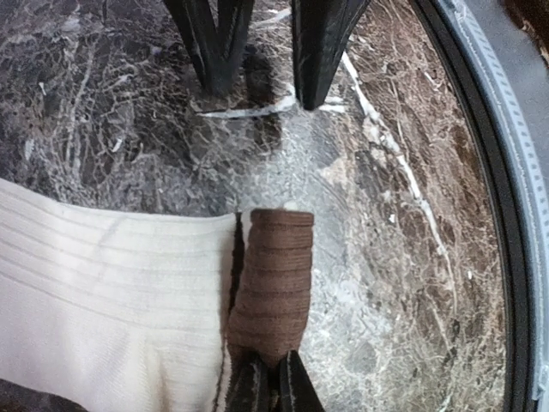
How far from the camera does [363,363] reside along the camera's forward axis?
0.373ft

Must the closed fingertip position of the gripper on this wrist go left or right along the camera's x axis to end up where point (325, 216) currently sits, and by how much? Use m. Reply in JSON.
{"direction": "right", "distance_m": 0.022}

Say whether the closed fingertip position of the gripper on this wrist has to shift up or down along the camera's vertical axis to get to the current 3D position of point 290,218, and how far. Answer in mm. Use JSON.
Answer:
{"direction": "up", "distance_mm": 51}

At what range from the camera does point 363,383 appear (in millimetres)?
112

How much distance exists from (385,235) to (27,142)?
0.163 metres

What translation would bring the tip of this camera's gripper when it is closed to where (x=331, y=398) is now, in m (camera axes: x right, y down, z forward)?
(0.025, 0.028, 0.014)

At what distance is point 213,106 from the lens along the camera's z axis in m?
0.117

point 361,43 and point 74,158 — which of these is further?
point 361,43

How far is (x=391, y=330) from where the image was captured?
0.121m

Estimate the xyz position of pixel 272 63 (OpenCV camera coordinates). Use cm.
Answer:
(0.2, -6.9, 13.1)

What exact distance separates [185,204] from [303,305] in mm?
55

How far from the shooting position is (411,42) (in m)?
0.173

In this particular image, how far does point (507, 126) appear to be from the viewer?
18.9 centimetres

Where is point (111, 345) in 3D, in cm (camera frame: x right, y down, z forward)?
(-5.3, 4.7, 8.3)

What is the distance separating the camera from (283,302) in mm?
84

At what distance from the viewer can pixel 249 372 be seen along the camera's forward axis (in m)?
0.077

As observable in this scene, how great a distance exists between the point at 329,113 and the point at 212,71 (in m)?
0.059

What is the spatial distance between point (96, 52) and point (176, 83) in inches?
1.72

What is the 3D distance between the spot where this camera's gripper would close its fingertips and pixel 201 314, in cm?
3.1

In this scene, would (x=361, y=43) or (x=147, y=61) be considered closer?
(x=147, y=61)

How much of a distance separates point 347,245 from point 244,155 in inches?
2.27

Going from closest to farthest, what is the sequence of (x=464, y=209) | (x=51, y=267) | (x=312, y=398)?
(x=312, y=398) → (x=51, y=267) → (x=464, y=209)

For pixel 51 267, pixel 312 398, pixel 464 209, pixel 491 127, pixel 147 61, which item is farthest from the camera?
pixel 491 127

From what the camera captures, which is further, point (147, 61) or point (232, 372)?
point (147, 61)

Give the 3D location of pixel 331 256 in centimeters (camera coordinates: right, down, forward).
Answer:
(2.7, 2.0, 11.9)

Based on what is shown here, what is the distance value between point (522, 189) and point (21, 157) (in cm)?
32.6

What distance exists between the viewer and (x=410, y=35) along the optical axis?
175 mm
